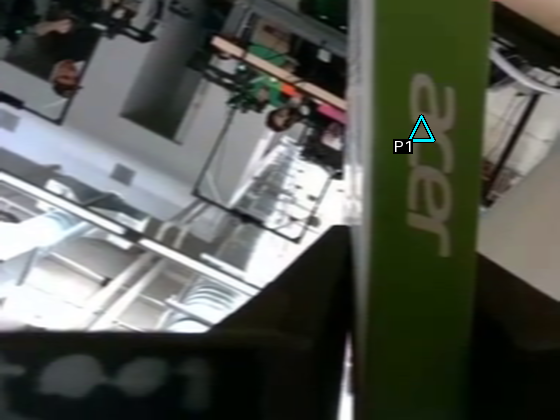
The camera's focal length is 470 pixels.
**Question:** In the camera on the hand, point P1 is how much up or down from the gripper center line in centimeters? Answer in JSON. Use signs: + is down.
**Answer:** {"down_cm": -3.8}

